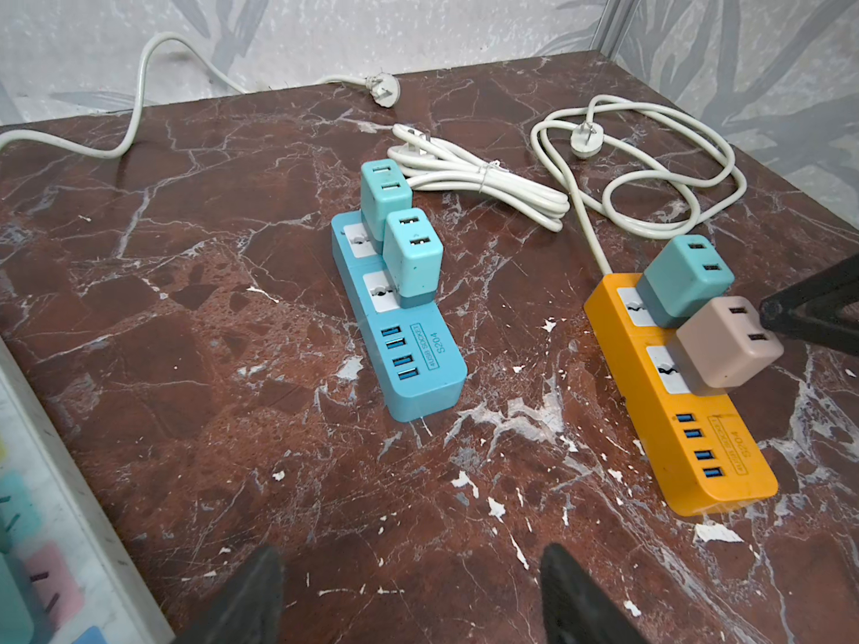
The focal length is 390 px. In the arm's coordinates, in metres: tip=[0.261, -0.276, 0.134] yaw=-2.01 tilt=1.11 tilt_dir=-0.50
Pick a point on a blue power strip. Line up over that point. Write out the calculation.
Blue power strip: at (414, 365)
Where the gripper would land: (381, 611)
Offset right in the picture ~ 0.013 m
Offset up in the picture ~ 0.118 m
Picture right, in the arm's axes = (cos(yaw), sin(yaw)) = (cos(-2.01), sin(-2.01)) = (-0.425, -0.905)
Picture up, in the arm's axes = (-sin(yaw), cos(yaw)) = (0.905, -0.425)
Move = offset right * picture right + offset up * picture up = 0.013 * (-0.425, -0.905) + 0.118 * (0.905, -0.425) = (0.101, -0.062) m
New position = tip + move = (0.261, -0.276) + (0.101, -0.062) = (0.362, -0.338) m
Length of the move = sqrt(0.101**2 + (-0.062)**2) = 0.119 m
Lined up to begin with (within 0.02 m)? 0.119 >= 0.02, so no
